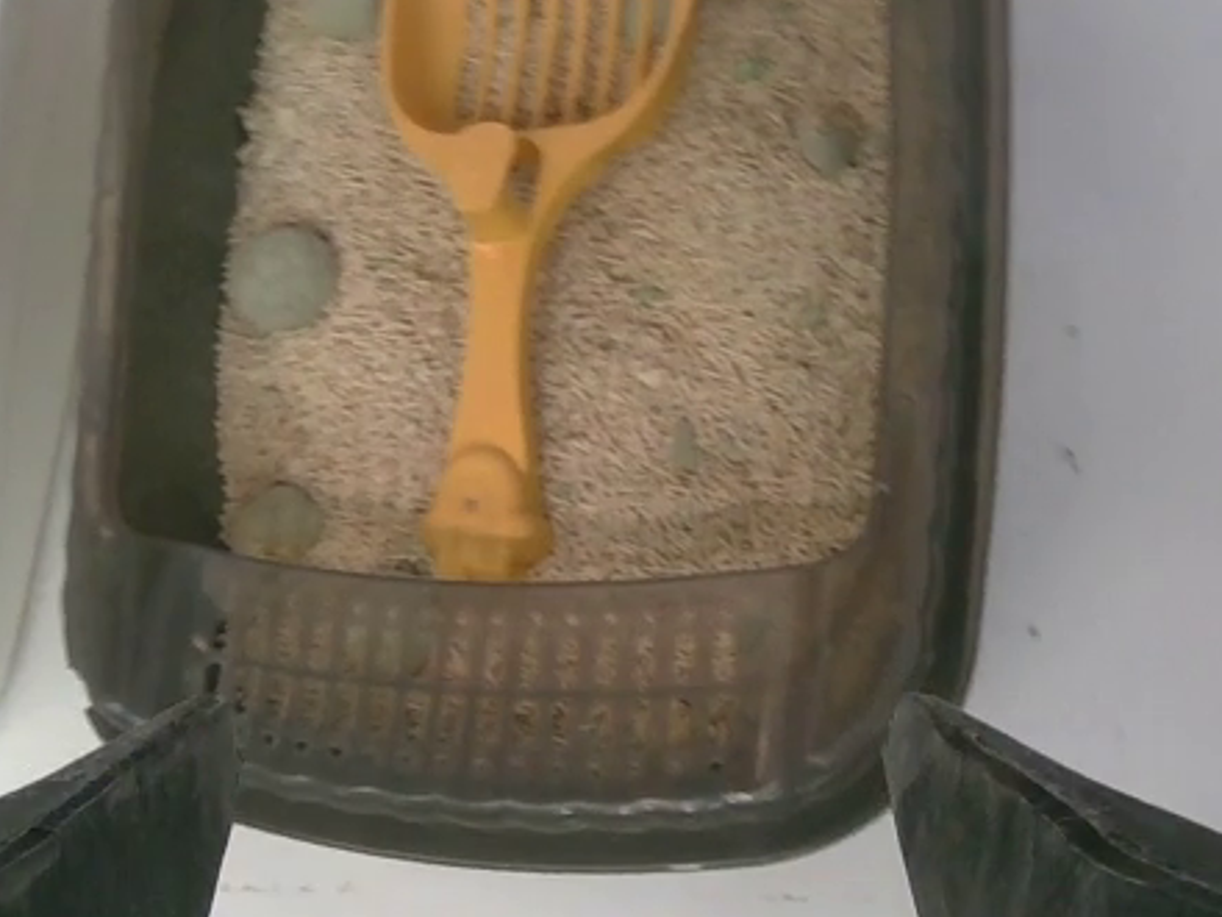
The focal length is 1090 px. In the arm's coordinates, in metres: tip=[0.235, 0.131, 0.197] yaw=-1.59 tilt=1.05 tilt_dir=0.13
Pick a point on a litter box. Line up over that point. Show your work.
Litter box: at (654, 723)
Spot straight below the gripper: (682, 724)
Offset right in the image ≈ -0.007 m
Offset up in the image ≈ 0.000 m
Image right, in the arm's axes = (cos(yaw), sin(yaw)) = (cos(-1.59), sin(-1.59)) = (-0.019, -1.000)
Image up, in the arm's axes = (-sin(yaw), cos(yaw)) = (1.000, -0.019)
Move = offset right × image right + offset up × image up = -0.007 × (-0.019, -1.000) + 0.000 × (1.000, -0.019) = (0.000, 0.007) m
Target = tip + move = (0.235, 0.131) + (0.000, 0.007) = (0.235, 0.138) m
Length of the move = √(0.000² + 0.007²) = 0.007 m
Lined up before moving (within 0.02 m)? 0.007 < 0.02, so yes
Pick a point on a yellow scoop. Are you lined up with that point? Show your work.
Yellow scoop: at (537, 37)
Spot straight below the gripper: (682, 724)
Offset right in the image ≈ -0.055 m
Offset up in the image ≈ 0.232 m
Image right, in the arm's axes = (cos(yaw), sin(yaw)) = (cos(-1.59), sin(-1.59)) = (-0.019, -1.000)
Image up, in the arm's axes = (-sin(yaw), cos(yaw)) = (1.000, -0.019)
Move = offset right × image right + offset up × image up = -0.055 × (-0.019, -1.000) + 0.232 × (1.000, -0.019) = (0.233, 0.051) m
Target = tip + move = (0.235, 0.131) + (0.233, 0.051) = (0.468, 0.182) m
Length of the move = √(0.233² + 0.051²) = 0.239 m
Lined up (within 0.02 m)? 0.239 ≥ 0.02, so no
